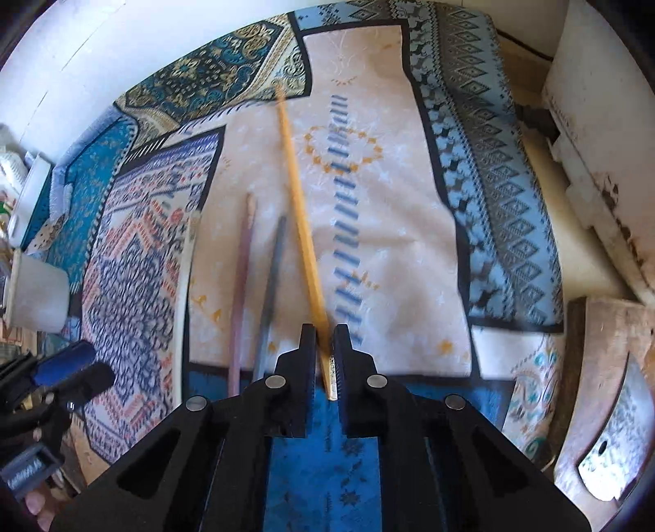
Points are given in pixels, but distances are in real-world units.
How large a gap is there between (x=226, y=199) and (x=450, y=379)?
17.4 cm

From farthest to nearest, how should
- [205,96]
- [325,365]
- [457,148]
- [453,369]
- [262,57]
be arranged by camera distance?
[205,96] → [262,57] → [457,148] → [325,365] → [453,369]

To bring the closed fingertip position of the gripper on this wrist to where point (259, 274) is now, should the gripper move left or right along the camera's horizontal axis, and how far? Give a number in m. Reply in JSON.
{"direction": "left", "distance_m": 0.036}

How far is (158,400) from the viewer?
13.5 cm

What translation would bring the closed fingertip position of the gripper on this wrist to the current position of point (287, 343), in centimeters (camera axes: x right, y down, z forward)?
(-1.9, 0.3, 0.0)

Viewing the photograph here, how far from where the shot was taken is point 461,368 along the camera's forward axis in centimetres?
9.9

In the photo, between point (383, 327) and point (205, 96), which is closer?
point (383, 327)

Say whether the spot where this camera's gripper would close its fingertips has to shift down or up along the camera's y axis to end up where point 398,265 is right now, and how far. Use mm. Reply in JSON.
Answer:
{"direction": "up", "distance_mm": 39}

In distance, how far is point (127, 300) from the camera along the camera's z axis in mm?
162

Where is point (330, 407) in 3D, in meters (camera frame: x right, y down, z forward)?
(0.005, 0.071, 0.116)

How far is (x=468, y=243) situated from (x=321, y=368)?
0.100 meters

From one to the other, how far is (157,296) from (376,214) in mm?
158

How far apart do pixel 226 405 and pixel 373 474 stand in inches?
3.65

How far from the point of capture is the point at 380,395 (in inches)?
2.79

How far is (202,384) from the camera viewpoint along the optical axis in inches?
5.20

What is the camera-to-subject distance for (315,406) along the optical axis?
118 mm

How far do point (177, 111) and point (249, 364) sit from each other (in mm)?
288

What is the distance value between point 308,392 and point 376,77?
0.768ft

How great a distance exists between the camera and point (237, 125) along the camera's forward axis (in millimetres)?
182

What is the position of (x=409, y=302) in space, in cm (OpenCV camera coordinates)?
(4.5, 1.6, 12.0)

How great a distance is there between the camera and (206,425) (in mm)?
61

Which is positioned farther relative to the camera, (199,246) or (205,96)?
(205,96)

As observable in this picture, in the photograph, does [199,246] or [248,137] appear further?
[248,137]

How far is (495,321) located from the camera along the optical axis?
0.108 metres

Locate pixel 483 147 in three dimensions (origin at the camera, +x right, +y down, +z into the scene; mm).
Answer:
(119, -89, 140)

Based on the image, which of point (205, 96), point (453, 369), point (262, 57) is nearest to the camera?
point (453, 369)

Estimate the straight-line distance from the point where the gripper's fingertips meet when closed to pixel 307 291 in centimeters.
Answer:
2.7
